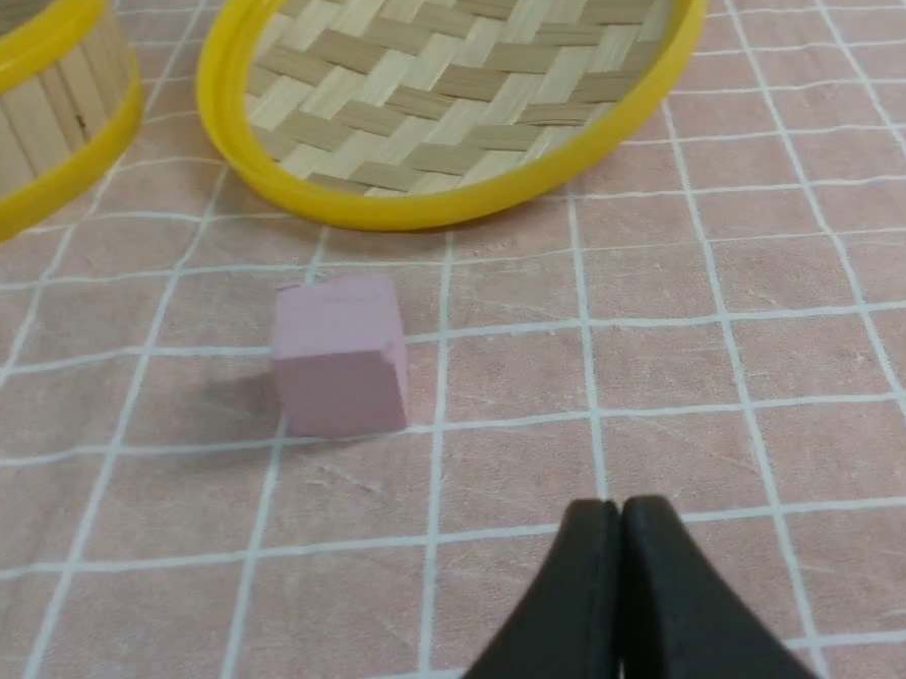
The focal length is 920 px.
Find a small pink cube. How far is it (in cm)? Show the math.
Position in the image: (340, 340)
Edge pixels: (329, 280), (349, 435)
Size in the image = sqrt((349 - 329)**2 + (435 - 280)**2) = 156 px
True size ~ 4.7 cm
Distance from the camera = focal length * true size / size in the image = 920 * 4.7 / 156 = 27.7 cm
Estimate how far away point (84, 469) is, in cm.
27.2
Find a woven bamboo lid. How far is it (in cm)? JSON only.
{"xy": [448, 55], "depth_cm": 41.9}
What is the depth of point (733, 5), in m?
0.50
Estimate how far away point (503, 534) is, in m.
0.25
